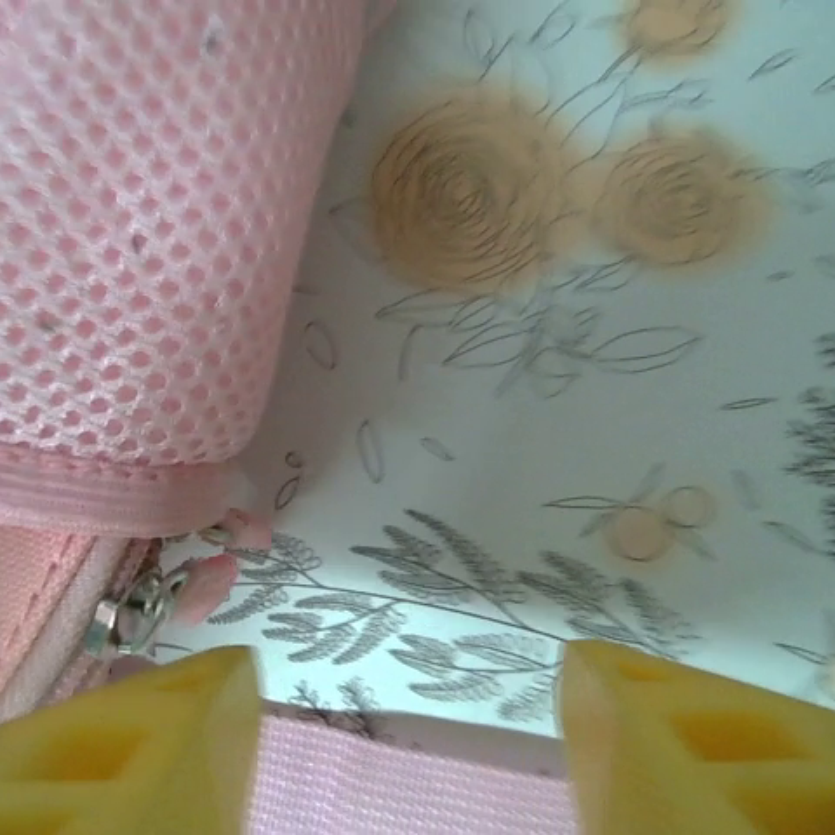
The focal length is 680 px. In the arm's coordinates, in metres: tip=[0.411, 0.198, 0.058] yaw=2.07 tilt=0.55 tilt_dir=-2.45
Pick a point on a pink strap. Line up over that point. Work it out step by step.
Pink strap: at (413, 788)
Where the gripper would land: (433, 614)
Offset right in the image ≈ -0.004 m
Offset up in the image ≈ -0.035 m
Image right, in the arm's axes = (cos(yaw), sin(yaw)) = (cos(2.07), sin(2.07)) = (-0.479, 0.878)
Image up, in the arm's axes = (-sin(yaw), cos(yaw)) = (-0.878, -0.479)
Move = offset right * image right + offset up * image up = -0.004 * (-0.479, 0.878) + (-0.035) * (-0.878, -0.479) = (0.033, 0.013) m
Target = tip + move = (0.411, 0.198) + (0.033, 0.013) = (0.444, 0.211) m
Length of the move = sqrt(0.033^2 + 0.013^2) = 0.035 m
Lined up before the move (within 0.02 m)? 0.035 >= 0.02, so no
